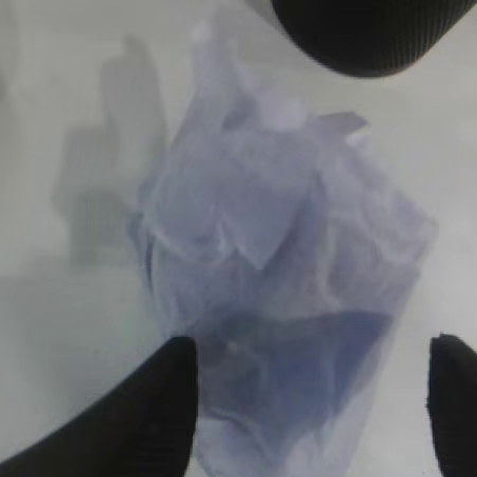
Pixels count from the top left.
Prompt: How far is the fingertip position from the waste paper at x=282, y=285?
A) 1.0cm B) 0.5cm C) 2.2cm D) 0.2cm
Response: C) 2.2cm

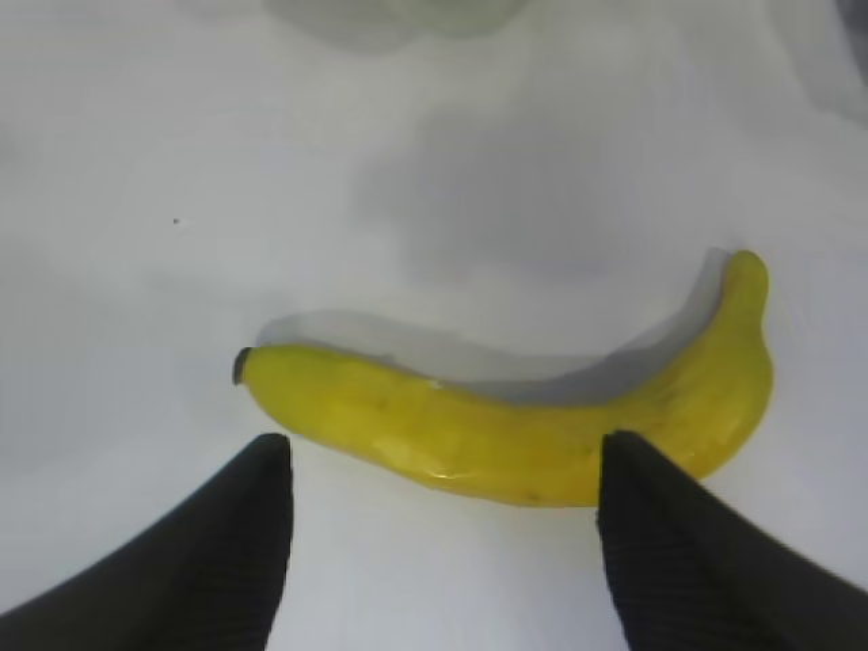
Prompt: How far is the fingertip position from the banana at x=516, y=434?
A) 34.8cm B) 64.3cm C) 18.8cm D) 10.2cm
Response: D) 10.2cm

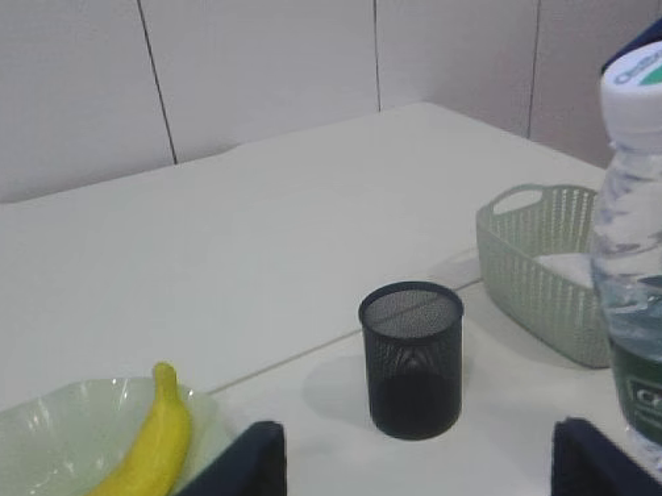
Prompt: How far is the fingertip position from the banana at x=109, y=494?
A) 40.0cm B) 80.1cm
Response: A) 40.0cm

